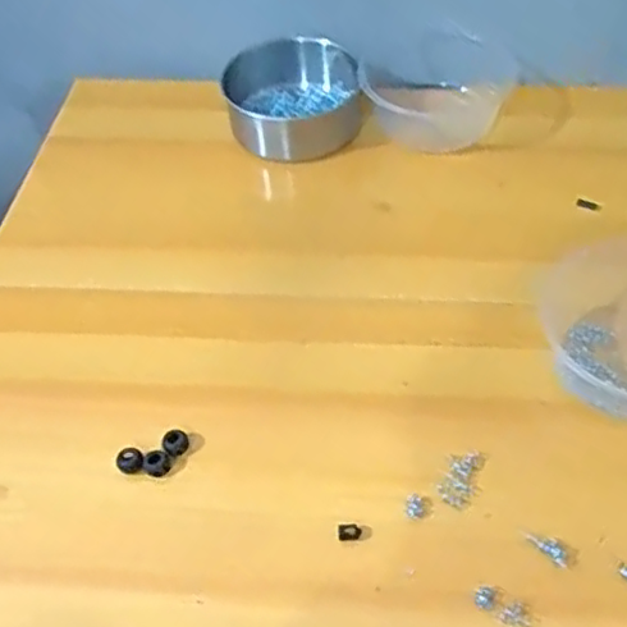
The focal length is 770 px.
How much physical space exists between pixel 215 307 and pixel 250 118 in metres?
0.21

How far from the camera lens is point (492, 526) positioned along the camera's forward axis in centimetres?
46.4

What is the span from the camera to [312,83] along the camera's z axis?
0.74 metres

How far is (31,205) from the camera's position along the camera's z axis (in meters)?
0.68

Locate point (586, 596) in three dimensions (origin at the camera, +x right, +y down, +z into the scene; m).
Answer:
(0.158, 0.164, 0.430)

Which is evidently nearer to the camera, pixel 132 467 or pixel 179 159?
pixel 132 467

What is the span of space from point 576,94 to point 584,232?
17.0 cm

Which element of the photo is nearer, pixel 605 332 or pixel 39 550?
pixel 39 550

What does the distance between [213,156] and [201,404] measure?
0.29 metres

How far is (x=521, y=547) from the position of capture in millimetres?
453

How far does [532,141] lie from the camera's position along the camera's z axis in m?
0.69

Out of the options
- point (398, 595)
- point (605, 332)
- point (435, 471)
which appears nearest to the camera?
point (398, 595)

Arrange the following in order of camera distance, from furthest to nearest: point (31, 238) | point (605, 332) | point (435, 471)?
point (31, 238)
point (605, 332)
point (435, 471)

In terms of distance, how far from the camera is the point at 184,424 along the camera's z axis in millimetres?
528

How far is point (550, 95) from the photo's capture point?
2.375 feet

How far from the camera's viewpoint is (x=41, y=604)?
0.46m

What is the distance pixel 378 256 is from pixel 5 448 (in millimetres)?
326

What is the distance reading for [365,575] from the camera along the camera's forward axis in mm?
448

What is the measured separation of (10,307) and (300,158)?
0.935ft

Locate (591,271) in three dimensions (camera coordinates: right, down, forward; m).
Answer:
(0.209, -0.031, 0.574)

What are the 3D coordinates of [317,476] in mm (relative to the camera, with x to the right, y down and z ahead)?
(3, 106, 496)

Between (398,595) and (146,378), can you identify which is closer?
(398,595)

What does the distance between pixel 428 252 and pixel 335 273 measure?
0.263 feet
